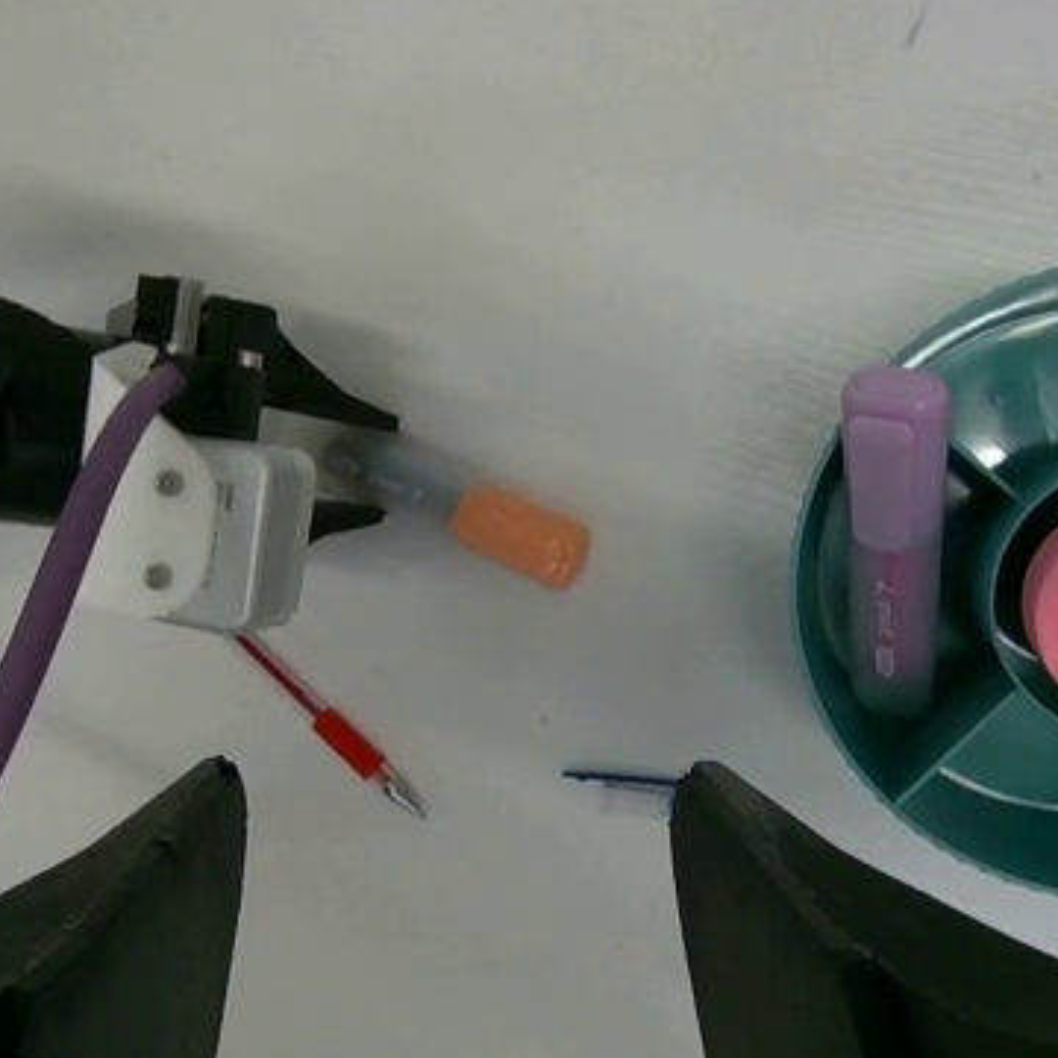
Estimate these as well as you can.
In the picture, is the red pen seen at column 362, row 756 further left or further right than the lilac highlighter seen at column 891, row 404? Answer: Left.
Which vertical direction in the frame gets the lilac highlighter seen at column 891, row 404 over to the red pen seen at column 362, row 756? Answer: Down.
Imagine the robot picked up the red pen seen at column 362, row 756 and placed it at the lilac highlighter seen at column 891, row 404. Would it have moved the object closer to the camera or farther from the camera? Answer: Closer.
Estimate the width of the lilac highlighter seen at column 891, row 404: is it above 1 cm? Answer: Yes.
